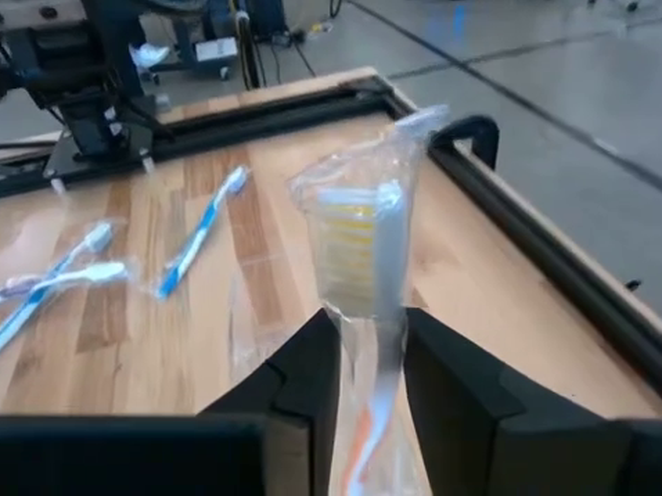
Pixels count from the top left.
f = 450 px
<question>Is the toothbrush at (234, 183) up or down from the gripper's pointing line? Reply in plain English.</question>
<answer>In the gripper's own frame, the vertical direction toward the toothbrush at (234, 183) is down.</answer>
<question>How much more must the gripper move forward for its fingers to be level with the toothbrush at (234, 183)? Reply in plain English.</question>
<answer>The toothbrush at (234, 183) lies ahead of the gripper tips, along the gripper axis, by 378 mm.</answer>
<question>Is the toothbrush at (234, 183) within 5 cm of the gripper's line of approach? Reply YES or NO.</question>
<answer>NO</answer>
